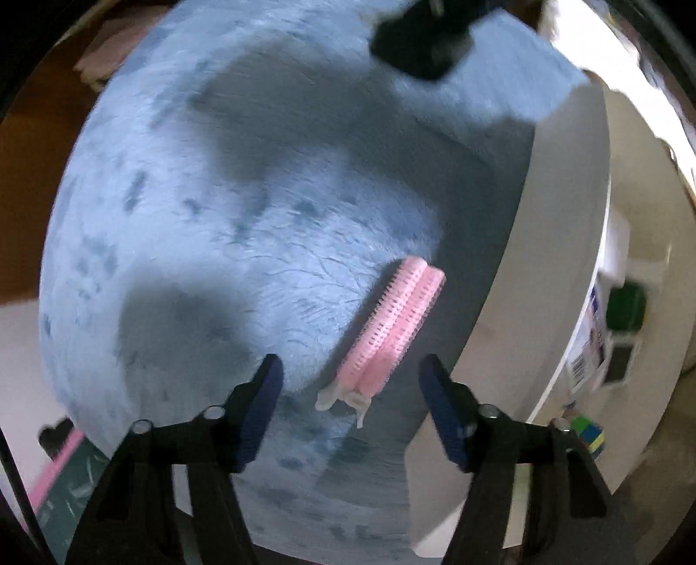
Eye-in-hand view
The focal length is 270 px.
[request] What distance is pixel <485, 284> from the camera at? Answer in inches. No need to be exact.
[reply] 6
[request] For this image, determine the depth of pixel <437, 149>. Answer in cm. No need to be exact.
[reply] 14
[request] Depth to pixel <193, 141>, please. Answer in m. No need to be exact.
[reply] 0.13
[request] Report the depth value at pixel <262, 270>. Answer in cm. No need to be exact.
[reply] 14
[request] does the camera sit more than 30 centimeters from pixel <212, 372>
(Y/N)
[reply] N
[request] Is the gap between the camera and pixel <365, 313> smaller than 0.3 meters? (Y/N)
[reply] Y
